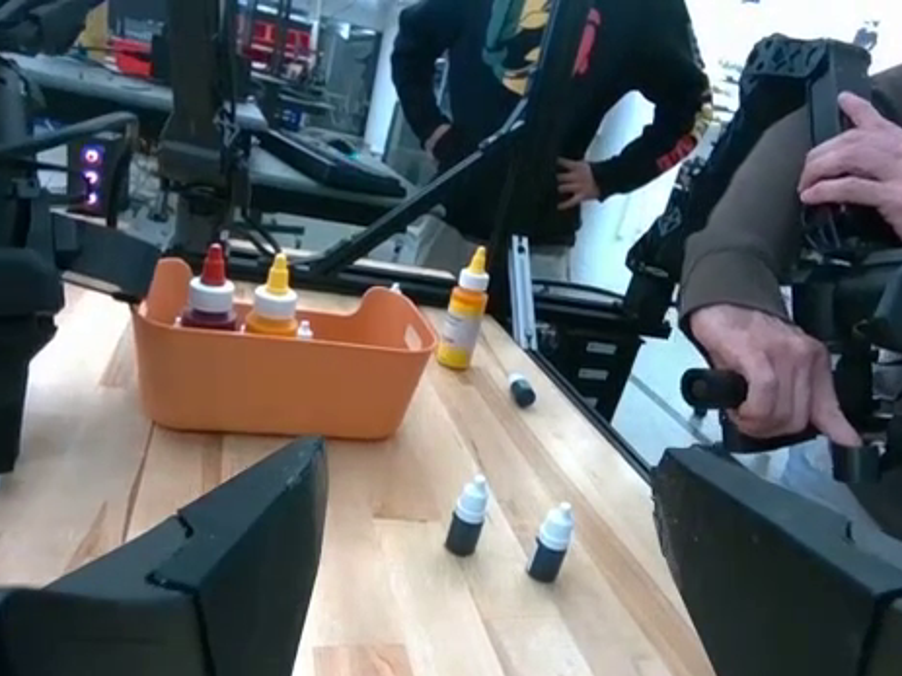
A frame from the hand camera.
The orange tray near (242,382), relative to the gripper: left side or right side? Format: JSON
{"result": "left"}

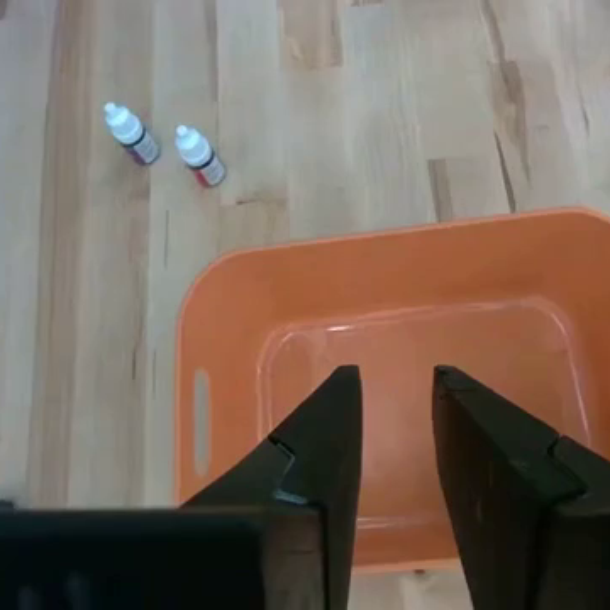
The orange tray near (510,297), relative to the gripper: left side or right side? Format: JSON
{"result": "right"}

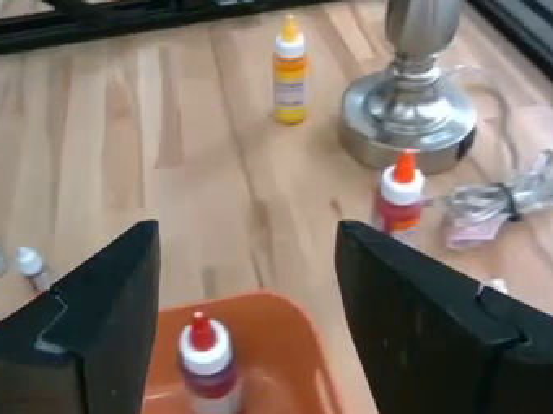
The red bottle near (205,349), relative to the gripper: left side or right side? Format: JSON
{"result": "left"}

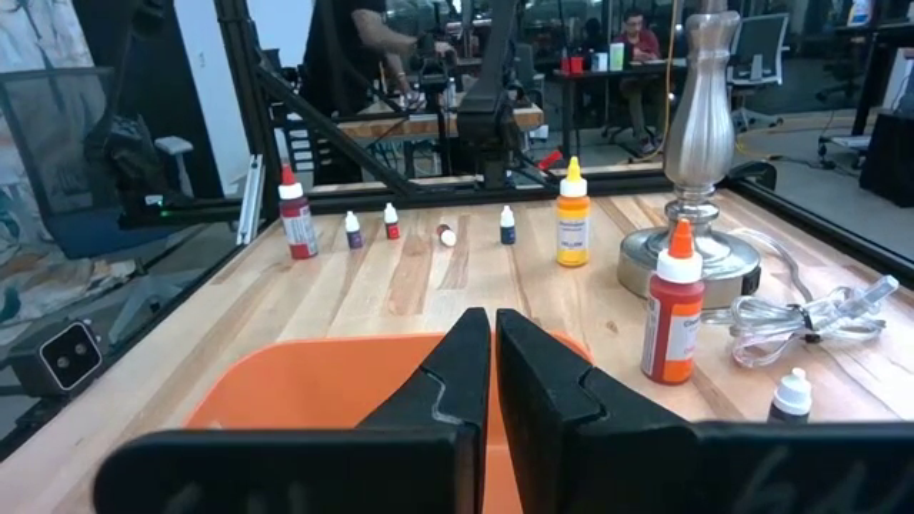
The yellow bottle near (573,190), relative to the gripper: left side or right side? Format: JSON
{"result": "right"}

